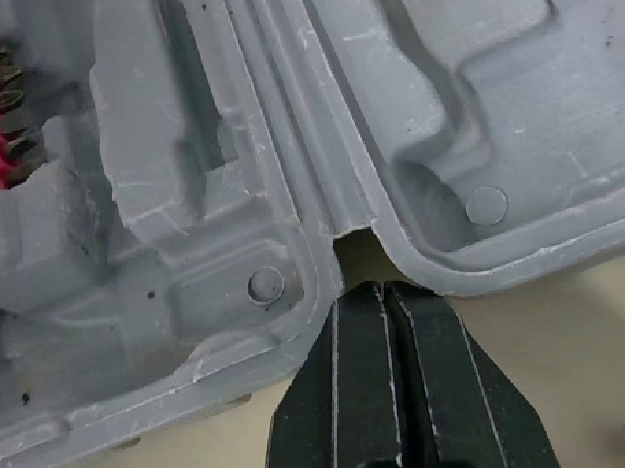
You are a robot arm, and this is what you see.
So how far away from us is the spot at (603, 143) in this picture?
99 millimeters
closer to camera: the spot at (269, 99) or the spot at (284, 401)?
the spot at (284, 401)
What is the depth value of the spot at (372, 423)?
59 millimeters
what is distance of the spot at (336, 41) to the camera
105 millimeters
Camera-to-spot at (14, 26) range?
143 millimeters
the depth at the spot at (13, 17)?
144 millimeters
